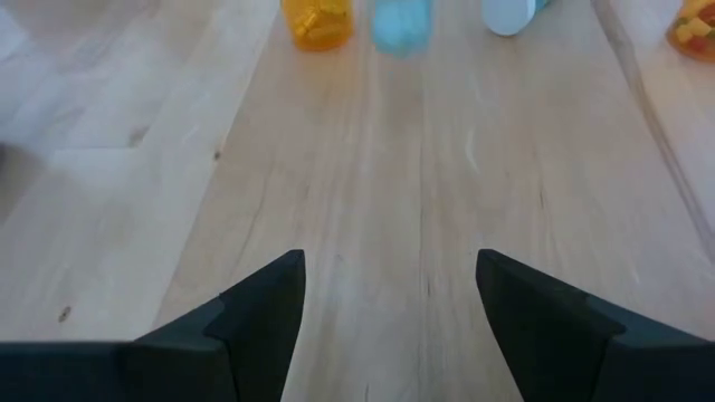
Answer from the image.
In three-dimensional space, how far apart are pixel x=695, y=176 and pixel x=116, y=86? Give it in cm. About 28.7 centimetres, straight-line.
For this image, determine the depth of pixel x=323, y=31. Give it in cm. About 19.8 centimetres.
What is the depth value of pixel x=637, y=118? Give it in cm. It's 15.3 centimetres away.
